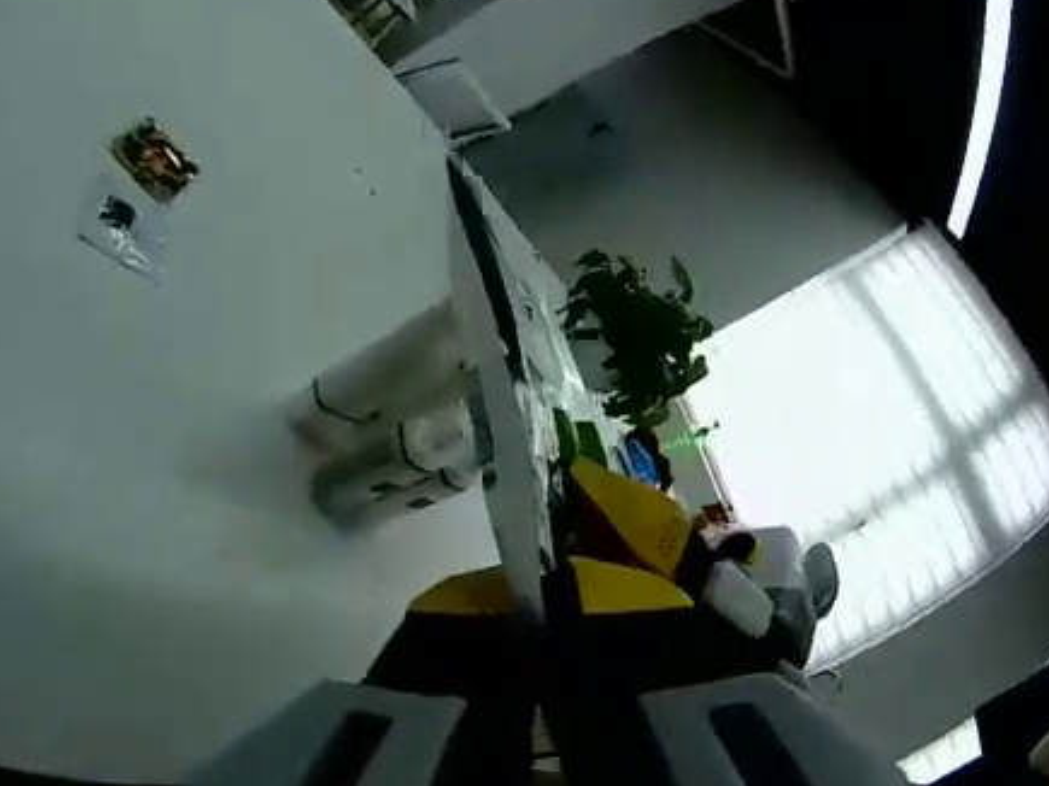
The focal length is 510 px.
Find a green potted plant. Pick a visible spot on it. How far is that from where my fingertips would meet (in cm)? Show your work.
Where the fingertips would meet: pixel (521, 525), depth: about 12.4 cm
Green potted plant: pixel (635, 331), depth: about 97.8 cm
Forward = object depth - fingertip depth = 97.8 - 12.4 = 85.4 cm
Right of the fingertips: about 20.6 cm
Down from the fingertips: about -4.6 cm
Distance = sqrt(forward^2 + right^2 + down^2) = sqrt(85.4^2 + 20.6^2 + (-4.6)^2) = 88.0 cm
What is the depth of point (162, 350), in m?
0.233
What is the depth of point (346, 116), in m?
0.658
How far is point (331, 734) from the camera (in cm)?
4.8
